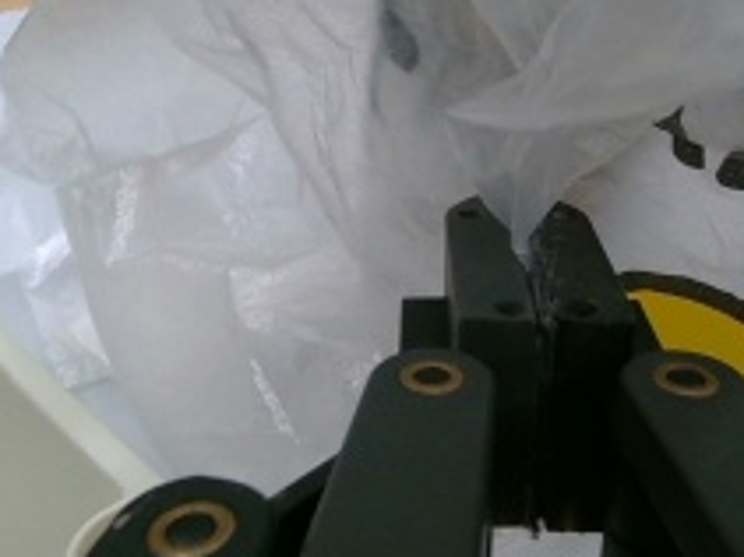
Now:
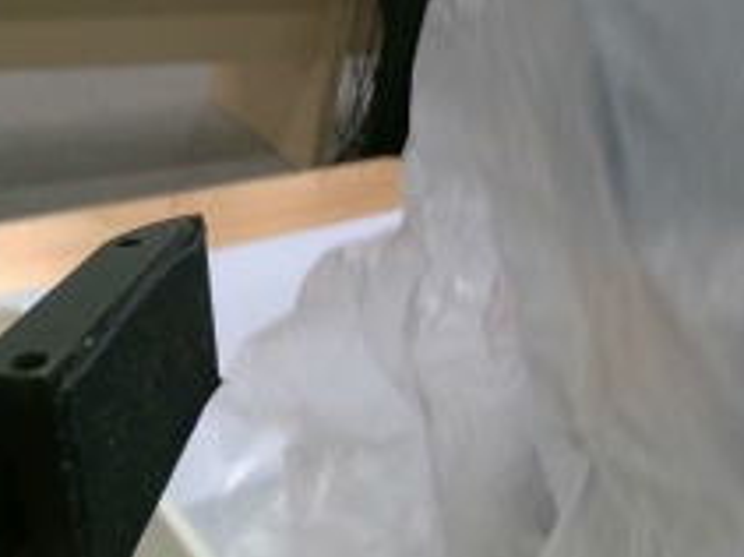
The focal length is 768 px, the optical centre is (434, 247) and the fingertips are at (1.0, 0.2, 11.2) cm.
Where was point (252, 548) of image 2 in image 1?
[79, 336]
